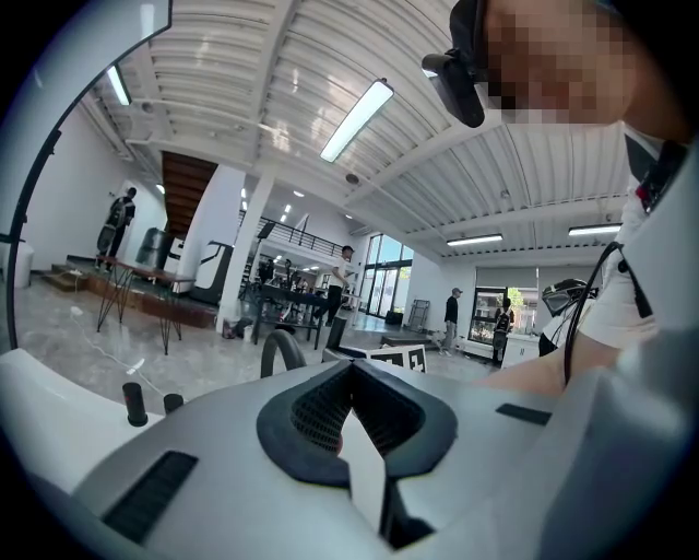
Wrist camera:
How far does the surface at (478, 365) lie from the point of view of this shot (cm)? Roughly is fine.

about 302 cm

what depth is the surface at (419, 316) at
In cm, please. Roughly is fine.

about 506 cm

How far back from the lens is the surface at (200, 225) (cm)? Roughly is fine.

about 212 cm

